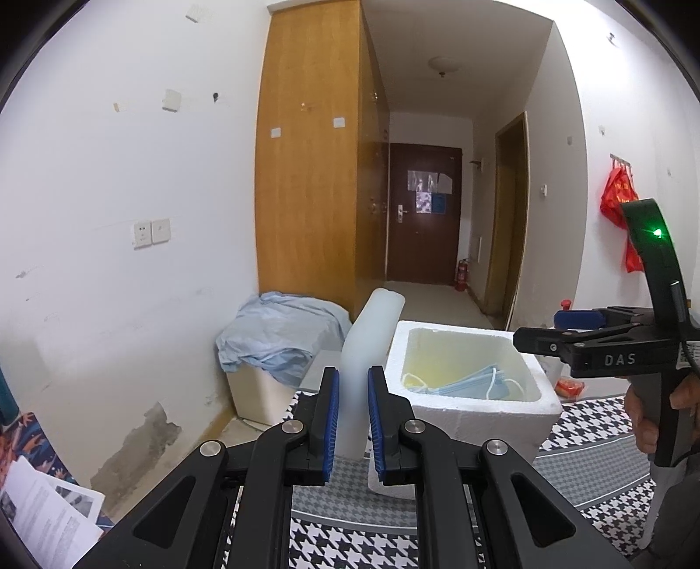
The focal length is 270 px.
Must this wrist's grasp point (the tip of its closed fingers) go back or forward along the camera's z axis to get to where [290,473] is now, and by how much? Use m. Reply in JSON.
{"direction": "back", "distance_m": 0.071}

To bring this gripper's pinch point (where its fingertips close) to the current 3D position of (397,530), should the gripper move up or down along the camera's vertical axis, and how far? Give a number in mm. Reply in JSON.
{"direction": "down", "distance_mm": 215}

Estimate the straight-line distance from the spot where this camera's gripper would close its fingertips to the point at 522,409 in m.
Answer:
0.17

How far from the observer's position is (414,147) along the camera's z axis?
129.08 inches

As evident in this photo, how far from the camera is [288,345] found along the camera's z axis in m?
1.11

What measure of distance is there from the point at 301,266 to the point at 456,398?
1.36 metres

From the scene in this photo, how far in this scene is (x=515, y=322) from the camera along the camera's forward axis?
1.94 metres

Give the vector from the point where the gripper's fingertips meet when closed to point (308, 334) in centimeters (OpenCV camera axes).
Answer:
(-19.7, 10.0, 106.2)

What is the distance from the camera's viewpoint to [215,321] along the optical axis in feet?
3.85

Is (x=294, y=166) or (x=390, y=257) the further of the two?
(x=390, y=257)

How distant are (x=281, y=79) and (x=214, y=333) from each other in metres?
1.46

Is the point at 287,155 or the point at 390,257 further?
the point at 390,257

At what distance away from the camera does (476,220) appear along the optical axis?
3200mm

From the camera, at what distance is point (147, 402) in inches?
28.88

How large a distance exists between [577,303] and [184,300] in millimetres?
1956

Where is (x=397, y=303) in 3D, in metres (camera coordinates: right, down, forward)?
(0.028, 0.000, 0.163)

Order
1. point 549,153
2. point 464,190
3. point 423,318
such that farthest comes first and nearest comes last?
point 464,190 > point 423,318 > point 549,153

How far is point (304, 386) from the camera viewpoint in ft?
1.56

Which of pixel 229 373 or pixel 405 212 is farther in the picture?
pixel 405 212

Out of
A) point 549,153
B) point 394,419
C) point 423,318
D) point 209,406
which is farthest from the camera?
point 423,318

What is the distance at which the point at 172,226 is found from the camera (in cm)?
83.2

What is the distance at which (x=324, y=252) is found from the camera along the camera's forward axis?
1428 mm

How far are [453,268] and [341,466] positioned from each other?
150.30 inches

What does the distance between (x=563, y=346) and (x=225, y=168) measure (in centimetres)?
138.0

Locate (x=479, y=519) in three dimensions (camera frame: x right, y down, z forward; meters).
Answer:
(0.032, 0.055, 0.046)

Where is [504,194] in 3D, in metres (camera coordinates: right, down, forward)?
(1.568, -1.133, 2.295)

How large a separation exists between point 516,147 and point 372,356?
113.26 inches
